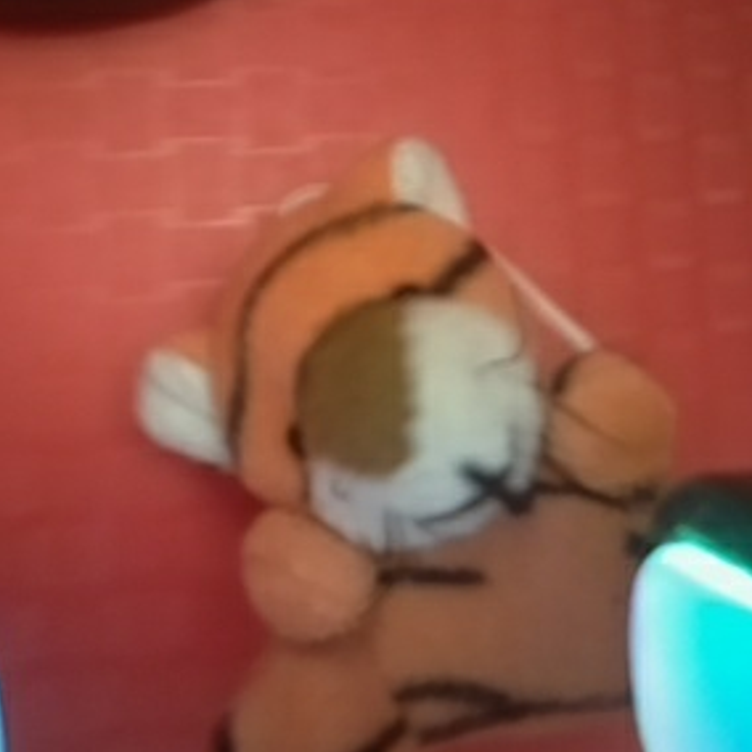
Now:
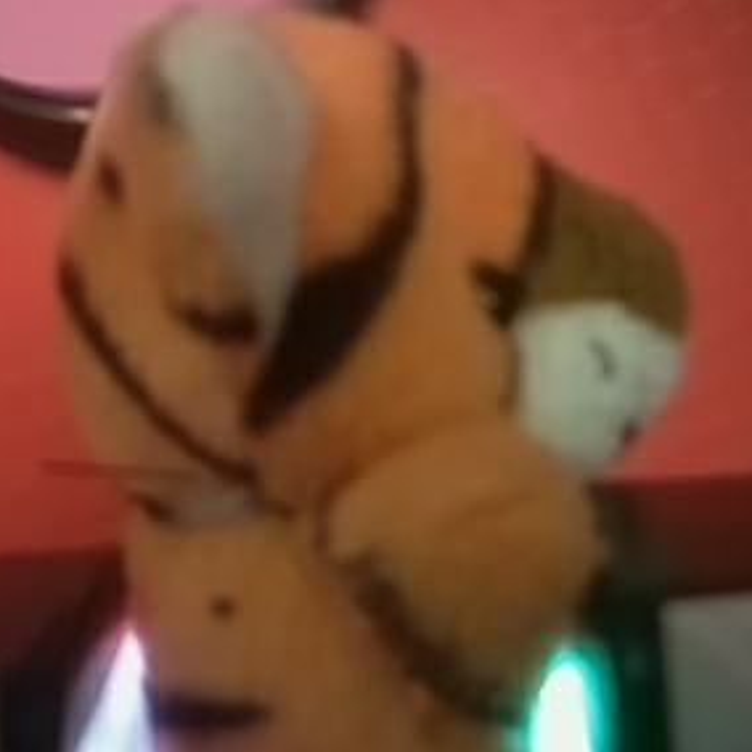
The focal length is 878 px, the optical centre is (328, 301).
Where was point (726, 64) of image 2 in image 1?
[747, 172]
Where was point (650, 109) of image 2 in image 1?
[635, 190]
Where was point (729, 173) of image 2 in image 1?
[711, 312]
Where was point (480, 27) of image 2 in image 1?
out of view
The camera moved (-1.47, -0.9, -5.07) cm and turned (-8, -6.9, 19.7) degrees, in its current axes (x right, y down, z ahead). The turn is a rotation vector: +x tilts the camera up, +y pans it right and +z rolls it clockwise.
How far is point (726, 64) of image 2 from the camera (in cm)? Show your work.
Match in image 1: (747, 172)
Lens distortion: too large to triangulate
Estimated depth ≈ 15.0 cm
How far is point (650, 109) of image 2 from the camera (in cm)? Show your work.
Match in image 1: (635, 190)
Lens distortion: small
Corrected for the turn = (635, 190) rotated by (8, 6.9, -19.7) degrees = (688, -70)
Parallax in y = -70 - 109 = -179 px
Pixels from centre = -70 - 301 = -371 px
Depth = (focal length * move down - pixels from centre * move ahead) / parallax = (878 * (-0.9) - (-371) * (-5.07)) / (-179) = (-790.2 - 1880.97) / (-179) = -2671.17 / (-179) = 14.9 cm
